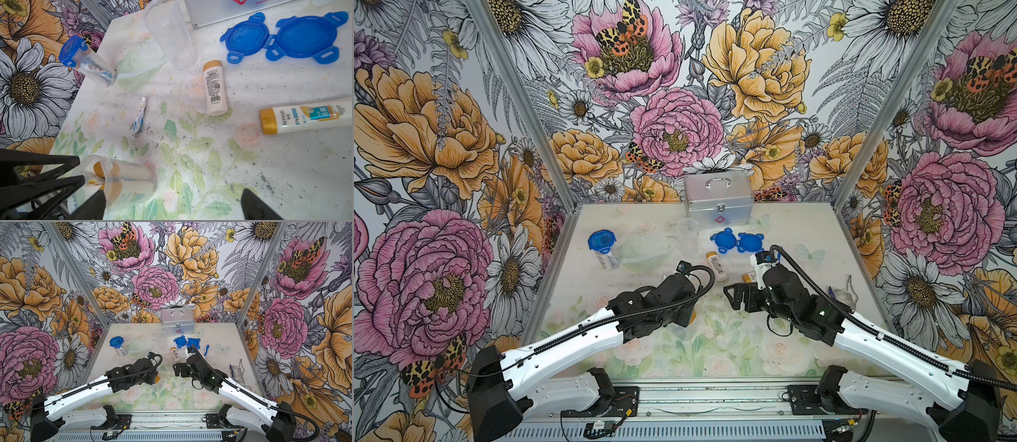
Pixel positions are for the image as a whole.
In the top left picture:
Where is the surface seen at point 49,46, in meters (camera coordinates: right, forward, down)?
(-0.497, 0.533, -0.230)

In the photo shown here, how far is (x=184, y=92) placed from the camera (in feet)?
1.129

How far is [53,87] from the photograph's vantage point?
552 millimetres

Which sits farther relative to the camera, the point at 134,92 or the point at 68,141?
the point at 68,141

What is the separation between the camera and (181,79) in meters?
0.365

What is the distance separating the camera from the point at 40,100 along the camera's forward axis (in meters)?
0.521

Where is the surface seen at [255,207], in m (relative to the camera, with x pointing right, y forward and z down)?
(0.045, 0.076, 0.052)

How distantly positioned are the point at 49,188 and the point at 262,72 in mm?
377

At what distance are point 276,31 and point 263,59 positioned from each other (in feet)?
0.227

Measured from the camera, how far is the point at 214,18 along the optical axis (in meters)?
0.377

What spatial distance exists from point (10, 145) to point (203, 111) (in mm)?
678

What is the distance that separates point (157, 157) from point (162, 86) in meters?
0.178

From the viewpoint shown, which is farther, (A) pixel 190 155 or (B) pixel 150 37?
(B) pixel 150 37

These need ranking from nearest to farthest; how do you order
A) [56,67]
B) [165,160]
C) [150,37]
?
1. [165,160]
2. [150,37]
3. [56,67]

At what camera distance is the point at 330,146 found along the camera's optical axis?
205 mm

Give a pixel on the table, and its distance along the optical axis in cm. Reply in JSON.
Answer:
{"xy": [213, 159], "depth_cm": 26.1}

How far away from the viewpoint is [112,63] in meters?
0.534

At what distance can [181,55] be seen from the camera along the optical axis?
330 mm
